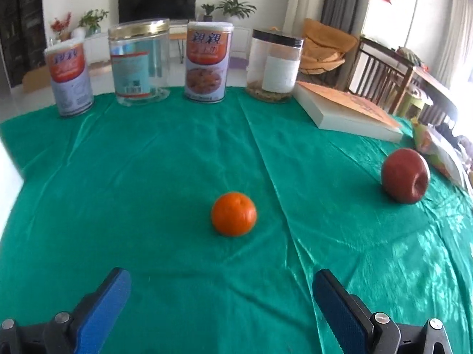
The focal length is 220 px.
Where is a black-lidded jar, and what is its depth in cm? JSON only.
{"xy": [275, 65], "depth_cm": 27.9}
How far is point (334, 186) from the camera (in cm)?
21.8
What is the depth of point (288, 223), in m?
0.18
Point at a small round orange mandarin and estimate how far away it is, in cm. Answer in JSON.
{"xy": [233, 213], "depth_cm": 15.7}
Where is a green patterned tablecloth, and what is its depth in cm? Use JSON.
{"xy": [187, 156], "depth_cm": 22.4}
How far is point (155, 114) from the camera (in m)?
0.28
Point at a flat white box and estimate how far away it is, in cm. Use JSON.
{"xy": [350, 116], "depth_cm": 28.6}
